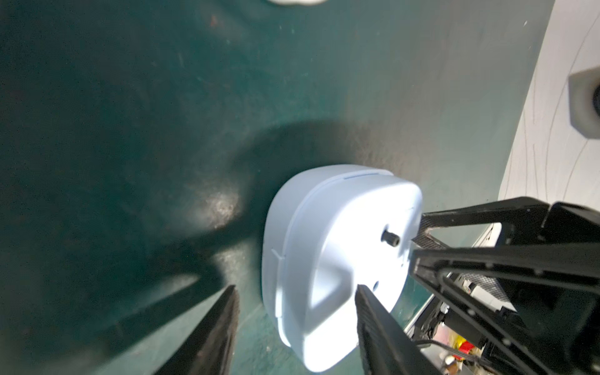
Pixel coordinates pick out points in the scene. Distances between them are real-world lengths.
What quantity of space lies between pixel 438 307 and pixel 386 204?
391mm

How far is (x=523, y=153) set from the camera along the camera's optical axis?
469 millimetres

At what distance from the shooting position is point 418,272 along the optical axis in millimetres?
140

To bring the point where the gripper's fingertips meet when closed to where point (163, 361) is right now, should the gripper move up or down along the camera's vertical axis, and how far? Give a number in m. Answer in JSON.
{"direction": "down", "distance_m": 0.021}

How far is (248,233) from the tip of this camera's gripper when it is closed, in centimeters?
3.6

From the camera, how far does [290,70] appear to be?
89mm

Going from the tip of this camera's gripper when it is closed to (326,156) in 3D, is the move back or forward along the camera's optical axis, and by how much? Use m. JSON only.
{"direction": "forward", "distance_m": 0.020}

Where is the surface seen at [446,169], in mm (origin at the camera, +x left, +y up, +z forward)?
(-171, 13, 240)

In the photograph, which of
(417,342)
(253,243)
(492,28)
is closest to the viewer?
(253,243)

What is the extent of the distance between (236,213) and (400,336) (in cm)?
7.2

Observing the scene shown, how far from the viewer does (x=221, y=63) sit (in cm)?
7.2

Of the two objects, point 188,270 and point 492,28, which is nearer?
point 188,270

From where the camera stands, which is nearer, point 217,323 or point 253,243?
point 217,323

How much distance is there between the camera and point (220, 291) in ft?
0.321

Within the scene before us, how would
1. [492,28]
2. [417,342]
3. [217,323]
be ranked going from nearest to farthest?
1. [217,323]
2. [492,28]
3. [417,342]

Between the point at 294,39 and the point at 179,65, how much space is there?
0.151ft

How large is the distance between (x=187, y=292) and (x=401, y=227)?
0.104 metres

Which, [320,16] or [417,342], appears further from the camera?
[417,342]

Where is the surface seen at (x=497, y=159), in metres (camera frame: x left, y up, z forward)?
(-0.373, 0.039, 0.391)

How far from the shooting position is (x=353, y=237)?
0.281ft

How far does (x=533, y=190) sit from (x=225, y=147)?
2.255 feet

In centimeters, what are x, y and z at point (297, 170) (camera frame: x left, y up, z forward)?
(0.0, 0.5, 10.5)

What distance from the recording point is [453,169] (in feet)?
0.838

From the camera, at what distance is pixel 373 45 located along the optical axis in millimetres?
116

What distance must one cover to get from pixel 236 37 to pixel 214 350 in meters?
0.099

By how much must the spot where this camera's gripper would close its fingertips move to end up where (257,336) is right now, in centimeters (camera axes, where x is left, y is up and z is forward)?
(2.3, -3.2, 2.5)

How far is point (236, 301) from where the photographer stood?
0.091m
